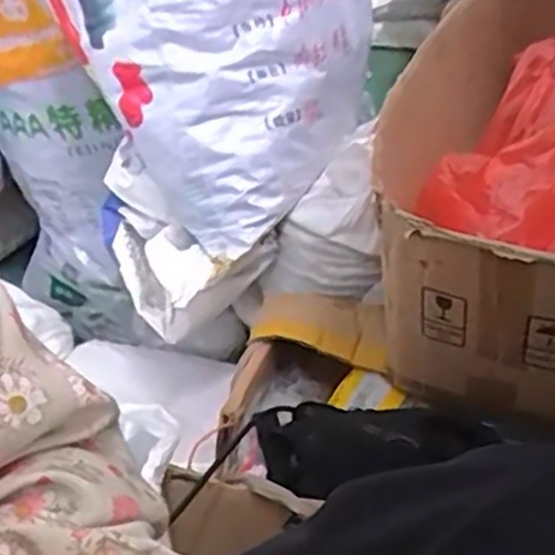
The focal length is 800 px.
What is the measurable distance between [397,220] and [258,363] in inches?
10.47

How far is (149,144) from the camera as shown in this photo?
92.3 cm

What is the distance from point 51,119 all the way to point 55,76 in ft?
0.207

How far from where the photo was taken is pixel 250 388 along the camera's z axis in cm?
82.6

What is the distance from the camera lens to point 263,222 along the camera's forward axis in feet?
2.941

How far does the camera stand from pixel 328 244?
897 mm

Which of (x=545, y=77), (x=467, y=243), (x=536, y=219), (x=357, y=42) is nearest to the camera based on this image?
(x=467, y=243)

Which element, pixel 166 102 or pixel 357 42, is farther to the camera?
pixel 357 42

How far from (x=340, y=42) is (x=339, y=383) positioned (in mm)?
406

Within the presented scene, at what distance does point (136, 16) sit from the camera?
88.3cm

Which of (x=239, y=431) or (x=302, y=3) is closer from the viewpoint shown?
(x=239, y=431)

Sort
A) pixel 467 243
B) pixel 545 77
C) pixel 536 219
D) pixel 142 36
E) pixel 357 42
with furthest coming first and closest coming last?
pixel 357 42, pixel 142 36, pixel 545 77, pixel 536 219, pixel 467 243

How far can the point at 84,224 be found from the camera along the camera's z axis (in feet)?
3.831

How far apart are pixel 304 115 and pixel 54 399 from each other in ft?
2.193

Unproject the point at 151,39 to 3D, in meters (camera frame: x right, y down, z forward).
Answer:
(-0.129, -0.248, 0.885)

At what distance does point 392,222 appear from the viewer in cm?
65.0

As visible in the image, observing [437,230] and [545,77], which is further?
[545,77]

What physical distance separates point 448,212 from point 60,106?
591 mm

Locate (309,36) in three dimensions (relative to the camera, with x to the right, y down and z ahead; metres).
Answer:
(0.037, -0.263, 0.911)

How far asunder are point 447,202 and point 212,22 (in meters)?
0.370

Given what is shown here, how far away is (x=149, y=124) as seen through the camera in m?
0.908

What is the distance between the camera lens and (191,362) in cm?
115.0

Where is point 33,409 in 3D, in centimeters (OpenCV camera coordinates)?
(-8.8, 4.8, 29.4)
